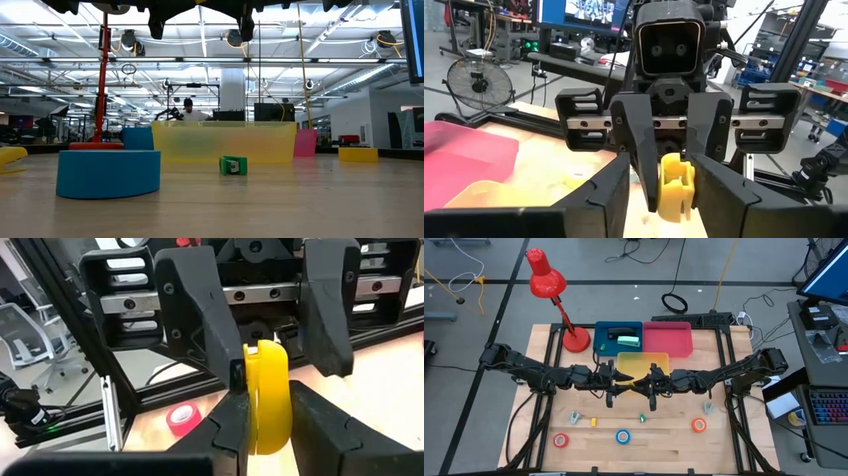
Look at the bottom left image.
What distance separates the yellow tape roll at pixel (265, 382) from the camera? Roughly 0.089 meters.
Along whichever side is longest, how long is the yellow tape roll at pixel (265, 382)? Looks like 0.038 meters.
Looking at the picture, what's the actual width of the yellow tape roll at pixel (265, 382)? Best guess: 0.013 meters.
